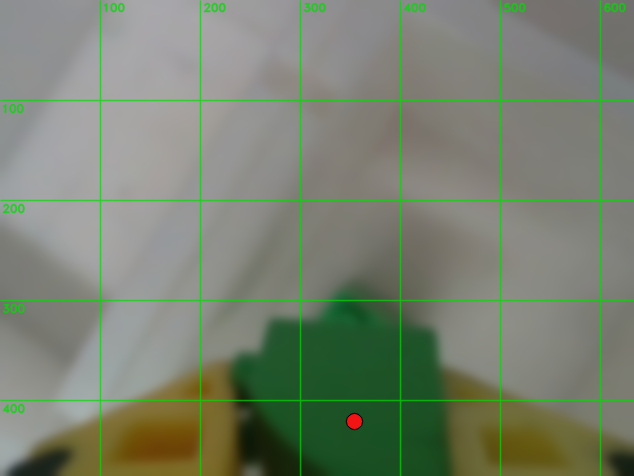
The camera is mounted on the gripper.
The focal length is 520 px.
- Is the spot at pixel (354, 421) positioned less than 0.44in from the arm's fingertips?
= nope
